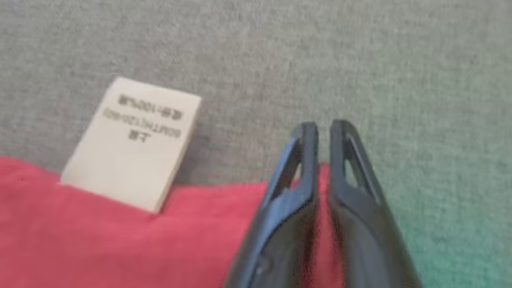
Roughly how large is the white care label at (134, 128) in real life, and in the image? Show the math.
True size ≈ 3.2 cm
Edge pixels: (111, 199), (149, 85)
Size in the image = √((149 - 111)² + (199 - 85)²) = 120 px
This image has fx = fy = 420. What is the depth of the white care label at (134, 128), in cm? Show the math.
Depth = focal length × true size / size in the image = 420 × 3.2 / 120 = 11.2 cm
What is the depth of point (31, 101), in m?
0.130
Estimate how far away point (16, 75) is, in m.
0.135
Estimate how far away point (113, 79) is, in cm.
13.2
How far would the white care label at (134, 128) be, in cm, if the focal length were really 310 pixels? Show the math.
Depth = focal length × true size / size in the image = 310 × 3.2 / 120 = 8.3 cm
